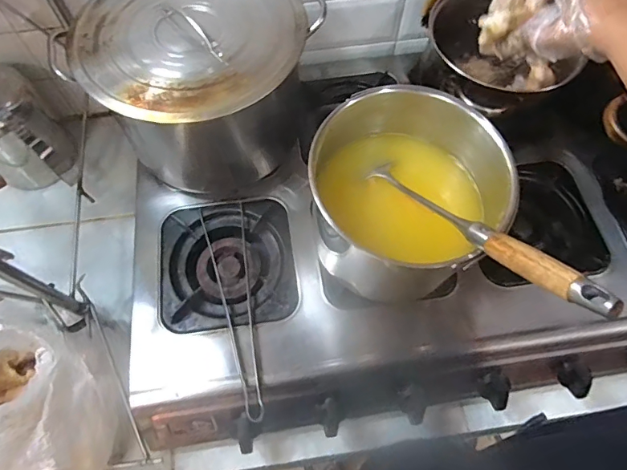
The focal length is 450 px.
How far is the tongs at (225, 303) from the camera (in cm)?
59.1
